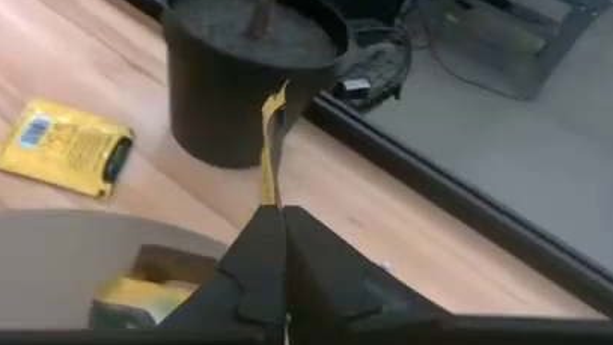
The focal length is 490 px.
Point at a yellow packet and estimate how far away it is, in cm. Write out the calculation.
Location: (65, 148)
Opposite edges: (11, 131), (124, 164)
Size in the image = √((124 - 11)² + (164 - 131)²) = 118 px
Physical size ≈ 7.3 cm
Distance = focal length × physical size / size in the image = 490 × 7.3 / 118 = 30.3 cm
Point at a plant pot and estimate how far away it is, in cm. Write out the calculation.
Location: (223, 82)
Opposite edges: (167, 67), (336, 67)
Size in the image = 336 - 167 = 169 px
Physical size ≈ 10.2 cm
Distance = focal length × physical size / size in the image = 490 × 10.2 / 169 = 29.6 cm
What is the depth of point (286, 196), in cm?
33.3
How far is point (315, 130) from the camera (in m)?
0.396
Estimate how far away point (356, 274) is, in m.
0.073
